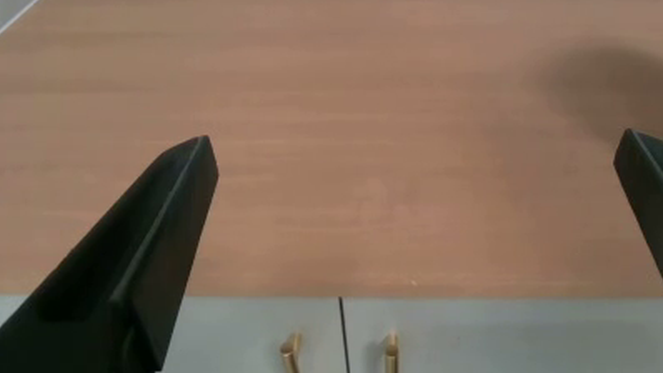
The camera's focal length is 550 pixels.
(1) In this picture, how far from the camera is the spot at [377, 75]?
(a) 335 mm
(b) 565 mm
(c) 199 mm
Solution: (b)
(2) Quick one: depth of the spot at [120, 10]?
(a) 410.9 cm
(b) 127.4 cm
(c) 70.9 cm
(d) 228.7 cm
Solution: (c)
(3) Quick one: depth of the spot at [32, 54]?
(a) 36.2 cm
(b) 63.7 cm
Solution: (b)
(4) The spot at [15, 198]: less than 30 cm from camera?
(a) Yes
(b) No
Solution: (b)
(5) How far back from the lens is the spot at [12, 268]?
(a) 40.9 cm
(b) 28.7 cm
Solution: (a)
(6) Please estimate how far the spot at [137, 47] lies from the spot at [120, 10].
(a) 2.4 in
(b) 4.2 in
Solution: (b)
